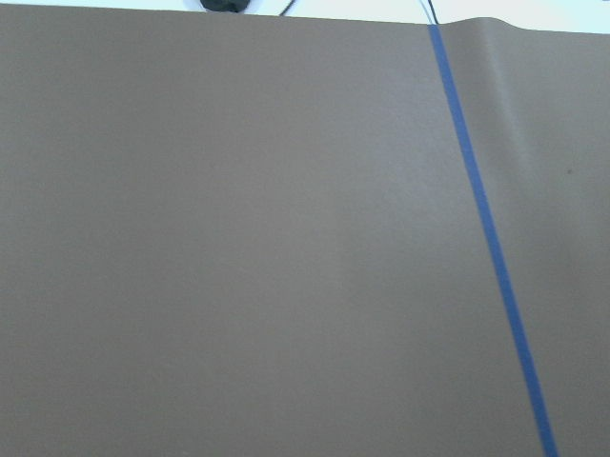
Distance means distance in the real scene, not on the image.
[request] What's the as-the-crow-flies distance from the point at <496, 435> to the point at <139, 132>? Reply in plain English.
[reply] I get 31.7cm.
[request] Let me check the distance from the point at <267, 242> to the point at <439, 283>. Reply in plain English.
[reply] Around 12.7cm.
[request] what is distance of the point at <169, 200> to the camera
Reply in plain English.
[reply] I'd say 30.0cm.
[request] I'd like the distance from the camera to the point at <137, 116>. Reply in plain English.
[reply] Roughly 31.6cm from the viewpoint.
[request] Estimate the distance between the camera and the point at <496, 435>. Reply in plain English.
[reply] The point at <496, 435> sits about 29.0cm away.
[request] Estimate how far from the lens the point at <267, 242> is. Reply in plain English.
[reply] Somewhere near 30.4cm.
[request] How long would a straight line from the point at <169, 200> to the point at <137, 116> be? Reply in plain English.
[reply] Straight line: 6.9cm.
[request] What depth would a depth sensor at the camera report for the point at <139, 132>? Reply in plain English.
[reply] Roughly 31.2cm.
